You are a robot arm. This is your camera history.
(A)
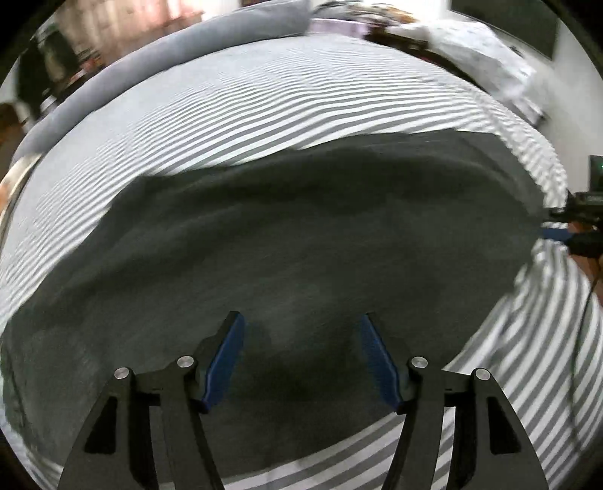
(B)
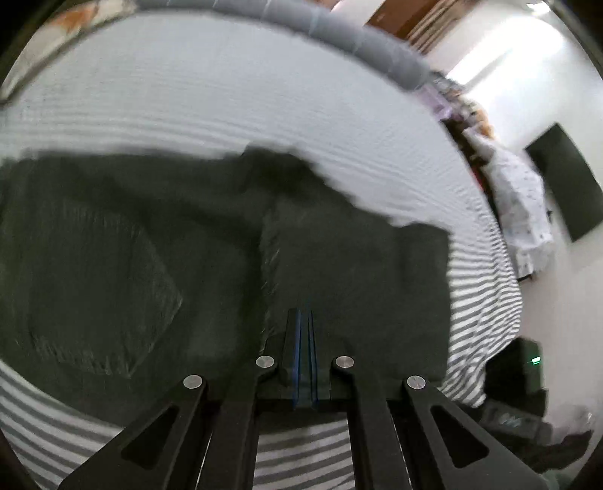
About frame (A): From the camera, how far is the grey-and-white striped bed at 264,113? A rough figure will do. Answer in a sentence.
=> It's about 0.25 meters away.
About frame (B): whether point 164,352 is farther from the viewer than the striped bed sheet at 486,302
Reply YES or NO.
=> NO
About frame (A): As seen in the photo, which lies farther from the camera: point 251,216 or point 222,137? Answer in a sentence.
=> That would be point 222,137.
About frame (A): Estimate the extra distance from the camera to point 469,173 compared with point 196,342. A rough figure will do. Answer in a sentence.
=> I'd say 0.07 meters.
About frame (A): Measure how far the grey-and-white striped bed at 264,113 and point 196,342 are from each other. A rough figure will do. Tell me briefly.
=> About 0.26 meters apart.
